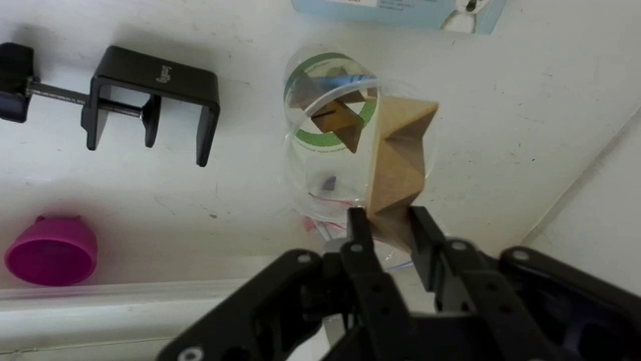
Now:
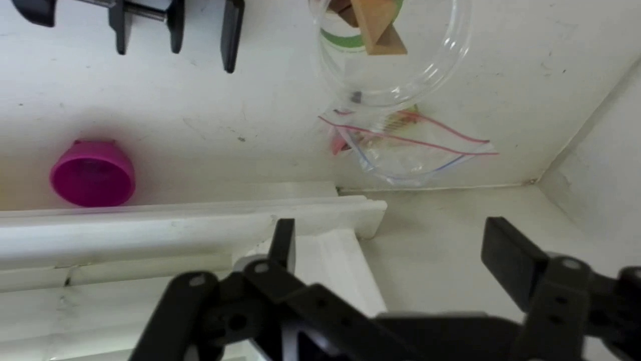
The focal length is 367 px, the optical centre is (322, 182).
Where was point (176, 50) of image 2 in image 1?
[149, 144]
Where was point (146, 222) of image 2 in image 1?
[104, 308]
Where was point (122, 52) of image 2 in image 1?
[92, 148]
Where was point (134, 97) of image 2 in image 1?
[105, 177]
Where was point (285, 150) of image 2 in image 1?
[257, 226]
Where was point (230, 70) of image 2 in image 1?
[202, 164]
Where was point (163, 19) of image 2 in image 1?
[138, 115]
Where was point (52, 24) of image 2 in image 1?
[23, 120]
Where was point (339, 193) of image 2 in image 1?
hidden
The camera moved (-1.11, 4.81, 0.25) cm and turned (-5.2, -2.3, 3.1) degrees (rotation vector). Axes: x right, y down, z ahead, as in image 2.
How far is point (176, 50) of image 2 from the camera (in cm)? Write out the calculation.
Match in image 1: (149, 144)
Lens distortion: small
Corrected for the turn = (149, 144) rotated by (5.2, 2.3, -3.1) degrees = (162, 120)
Parallax in y = 120 - 50 = 70 px
Pixels from centre = 120 - 182 = -62 px
Depth = (focal length * move down - pixels from centre * move ahead) / parallax = (367 * 4.81 - (-62) * 0.25) / 70 = (1765.27 - (-15.5)) / 70 = 1780.77 / 70 = 25.4 cm
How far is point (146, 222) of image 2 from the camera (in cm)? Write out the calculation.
Match in image 1: (104, 308)
Lens distortion: small
Corrected for the turn = (104, 308) rotated by (5.2, 2.3, -3.1) degrees = (135, 280)
Parallax in y = 280 - 222 = 58 px
Pixels from centre = 280 - 182 = 98 px
Depth = (focal length * move down - pixels from centre * move ahead) / parallax = (367 * 4.81 - 98 * 0.25) / 58 = (1765.27 - 24.5) / 58 = 1740.77 / 58 = 30.0 cm
